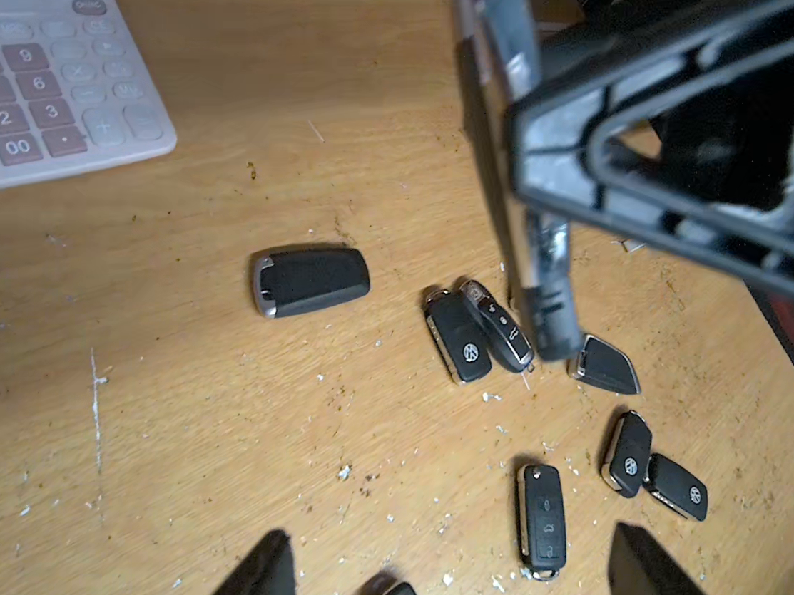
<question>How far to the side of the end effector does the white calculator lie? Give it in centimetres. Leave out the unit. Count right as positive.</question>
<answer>-24.9</answer>
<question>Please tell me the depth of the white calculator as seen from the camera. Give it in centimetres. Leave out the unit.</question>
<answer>27.3</answer>
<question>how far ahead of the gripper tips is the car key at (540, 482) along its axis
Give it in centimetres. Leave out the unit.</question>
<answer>18.4</answer>
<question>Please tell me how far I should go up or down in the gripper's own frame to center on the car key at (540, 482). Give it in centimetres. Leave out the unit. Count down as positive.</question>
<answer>19.1</answer>
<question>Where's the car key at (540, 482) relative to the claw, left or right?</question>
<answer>right</answer>
